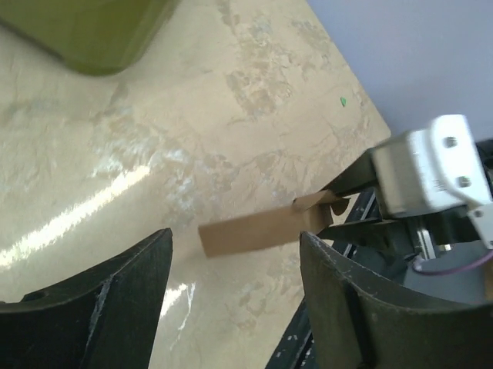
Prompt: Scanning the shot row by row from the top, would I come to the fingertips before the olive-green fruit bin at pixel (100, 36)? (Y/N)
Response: N.

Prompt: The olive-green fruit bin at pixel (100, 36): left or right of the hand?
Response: Left.

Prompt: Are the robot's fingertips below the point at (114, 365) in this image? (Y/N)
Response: N.

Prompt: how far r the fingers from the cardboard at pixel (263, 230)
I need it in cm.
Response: 6.3 cm.

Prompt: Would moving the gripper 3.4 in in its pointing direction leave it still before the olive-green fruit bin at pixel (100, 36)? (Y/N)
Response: Y.

